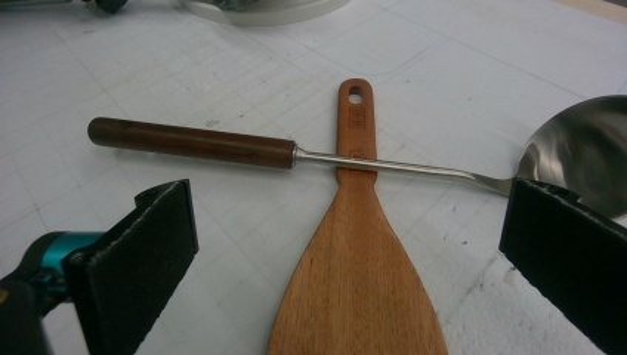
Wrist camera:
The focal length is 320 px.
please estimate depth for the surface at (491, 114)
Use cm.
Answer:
About 22.4 cm.
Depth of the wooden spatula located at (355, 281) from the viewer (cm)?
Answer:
About 15.0 cm.
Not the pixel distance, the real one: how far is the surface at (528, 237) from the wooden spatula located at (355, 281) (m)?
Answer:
About 0.083 m.
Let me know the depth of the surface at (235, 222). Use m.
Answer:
About 0.177 m.
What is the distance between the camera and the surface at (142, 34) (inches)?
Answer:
About 11.7 in.
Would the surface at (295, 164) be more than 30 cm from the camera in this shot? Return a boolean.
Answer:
False
